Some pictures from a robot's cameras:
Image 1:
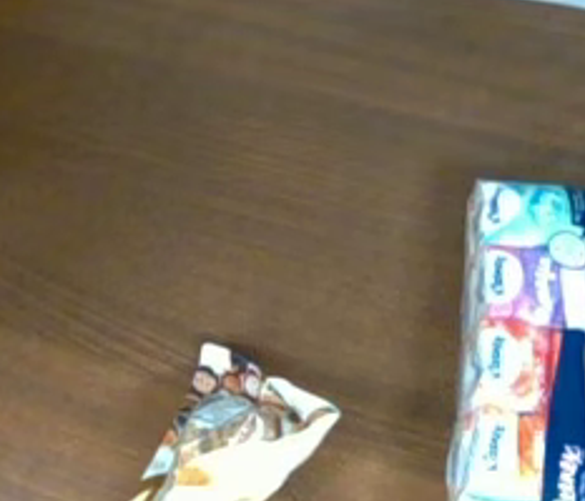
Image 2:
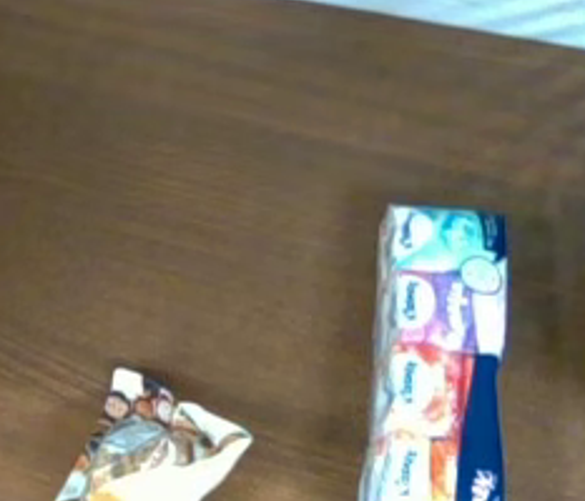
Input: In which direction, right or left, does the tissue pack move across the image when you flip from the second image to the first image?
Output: Right
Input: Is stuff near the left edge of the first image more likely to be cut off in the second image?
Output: Yes
